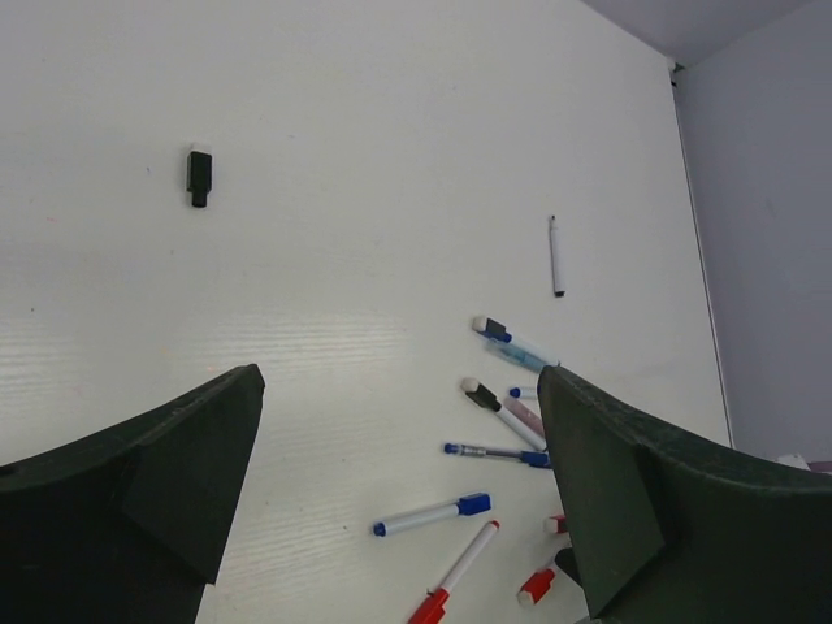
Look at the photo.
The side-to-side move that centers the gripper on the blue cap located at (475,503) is 2.0 inches right.
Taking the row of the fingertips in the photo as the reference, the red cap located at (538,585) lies below it.
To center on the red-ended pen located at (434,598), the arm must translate right.
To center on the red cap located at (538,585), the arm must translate right.
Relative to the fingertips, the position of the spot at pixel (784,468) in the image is lower.
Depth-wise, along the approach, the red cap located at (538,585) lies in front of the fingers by 0.5 inches.
